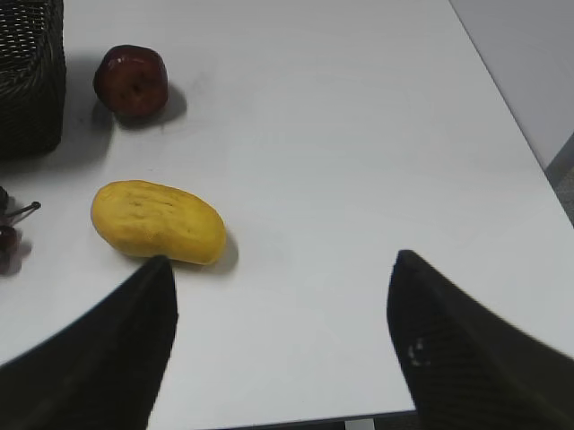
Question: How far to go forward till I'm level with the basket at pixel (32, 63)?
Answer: ~304 mm.

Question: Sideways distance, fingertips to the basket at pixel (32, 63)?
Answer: 212 mm to the left.

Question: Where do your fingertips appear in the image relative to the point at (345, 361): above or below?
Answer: Above.

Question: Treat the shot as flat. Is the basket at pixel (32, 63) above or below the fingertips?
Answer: Above.

